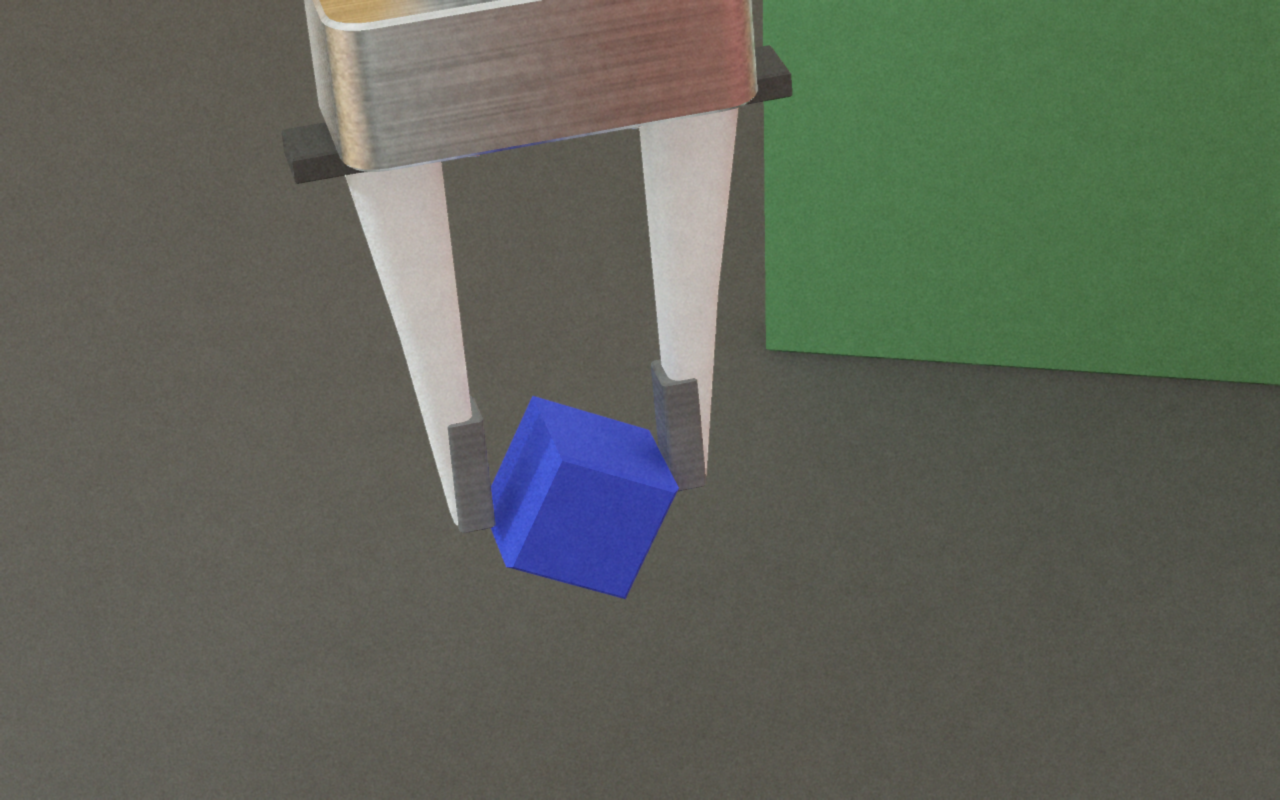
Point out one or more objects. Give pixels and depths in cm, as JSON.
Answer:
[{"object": "cube", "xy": [580, 498], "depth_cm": 74.2}]

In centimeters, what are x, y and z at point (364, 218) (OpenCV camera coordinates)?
(-5.8, -3.8, 70.9)

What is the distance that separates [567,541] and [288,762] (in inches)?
54.03

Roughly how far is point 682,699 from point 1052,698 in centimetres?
23.2

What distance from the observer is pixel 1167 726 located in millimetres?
2094

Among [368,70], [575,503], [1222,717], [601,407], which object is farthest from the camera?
[601,407]

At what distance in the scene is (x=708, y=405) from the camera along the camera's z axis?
75.1 centimetres

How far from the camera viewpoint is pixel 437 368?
72.9 cm

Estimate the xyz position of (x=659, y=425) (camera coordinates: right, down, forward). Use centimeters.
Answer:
(0.4, 0.6, 75.7)

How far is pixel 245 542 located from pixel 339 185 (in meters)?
0.469

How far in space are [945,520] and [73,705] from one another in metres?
0.592

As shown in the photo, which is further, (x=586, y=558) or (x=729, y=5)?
(x=586, y=558)

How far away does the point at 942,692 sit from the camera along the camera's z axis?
212.8 centimetres

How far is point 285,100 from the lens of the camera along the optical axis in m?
2.780

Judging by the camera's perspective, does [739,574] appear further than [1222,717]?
Yes

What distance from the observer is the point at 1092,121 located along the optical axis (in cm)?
229.8

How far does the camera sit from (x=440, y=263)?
717 mm

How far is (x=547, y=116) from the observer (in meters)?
0.689
